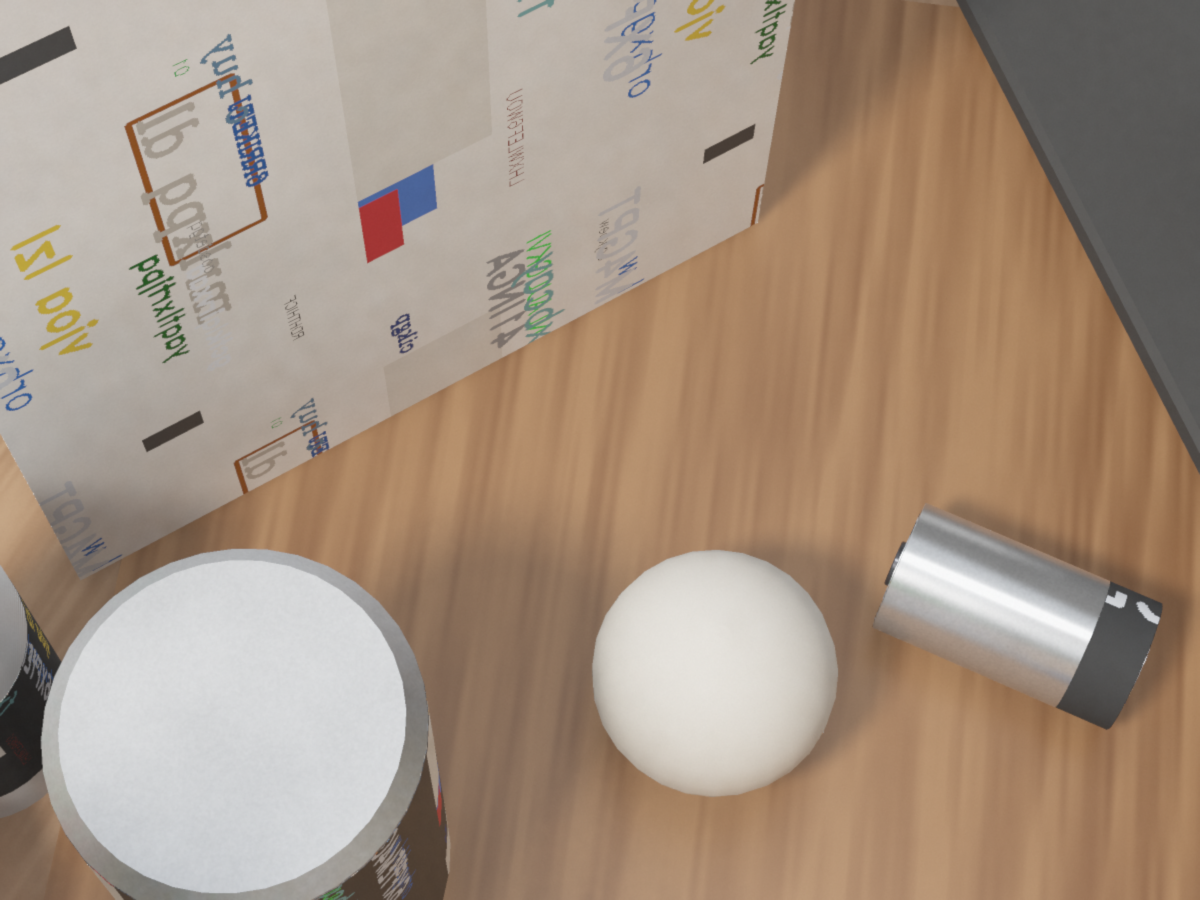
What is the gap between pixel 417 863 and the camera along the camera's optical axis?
1.511 feet

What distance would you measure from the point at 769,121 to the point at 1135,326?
11.2 centimetres

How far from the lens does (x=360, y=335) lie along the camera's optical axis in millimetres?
526

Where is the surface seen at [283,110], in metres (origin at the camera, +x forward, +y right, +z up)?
(0.430, -0.061, 0.065)

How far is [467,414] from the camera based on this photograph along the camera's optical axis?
0.574 metres

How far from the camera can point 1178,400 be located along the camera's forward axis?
1.869ft

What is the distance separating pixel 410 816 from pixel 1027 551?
6.97 inches

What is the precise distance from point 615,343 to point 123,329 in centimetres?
15.7

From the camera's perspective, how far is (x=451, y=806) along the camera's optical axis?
532mm

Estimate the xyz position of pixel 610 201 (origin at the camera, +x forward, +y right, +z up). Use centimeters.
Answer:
(53.9, 0.3, 6.0)

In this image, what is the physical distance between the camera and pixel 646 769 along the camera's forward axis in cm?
50.7

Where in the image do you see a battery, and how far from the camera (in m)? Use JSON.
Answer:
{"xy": [1018, 616], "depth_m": 0.521}

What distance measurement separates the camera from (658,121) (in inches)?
20.42

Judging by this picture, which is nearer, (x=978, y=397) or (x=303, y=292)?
(x=303, y=292)

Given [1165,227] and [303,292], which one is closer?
[303,292]

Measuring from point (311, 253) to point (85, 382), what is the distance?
0.181 feet

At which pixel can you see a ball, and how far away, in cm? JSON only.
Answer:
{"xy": [714, 673], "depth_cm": 48.9}

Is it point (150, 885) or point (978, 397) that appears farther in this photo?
point (978, 397)

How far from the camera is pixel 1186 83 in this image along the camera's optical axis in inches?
23.93
